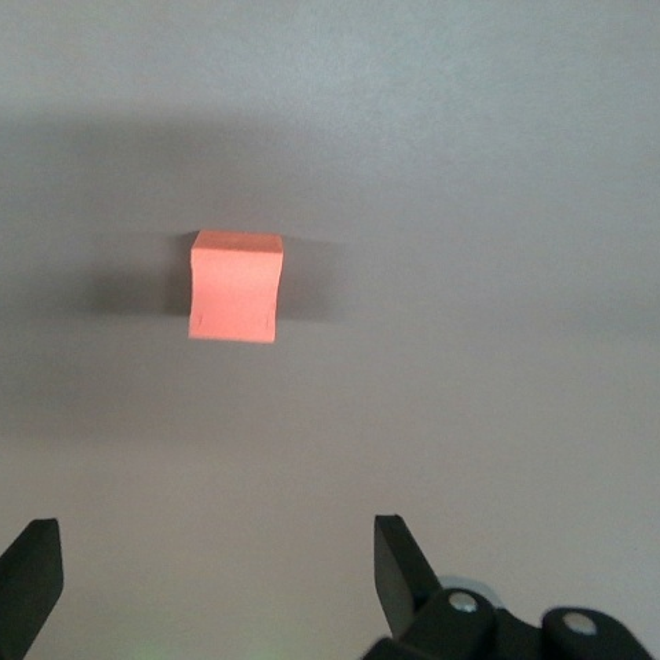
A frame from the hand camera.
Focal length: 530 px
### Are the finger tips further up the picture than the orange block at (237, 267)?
no

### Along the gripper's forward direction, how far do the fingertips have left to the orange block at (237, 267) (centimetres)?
19.9cm

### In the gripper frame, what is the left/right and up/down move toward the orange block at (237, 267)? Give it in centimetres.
0.2cm to the right, 8.0cm up

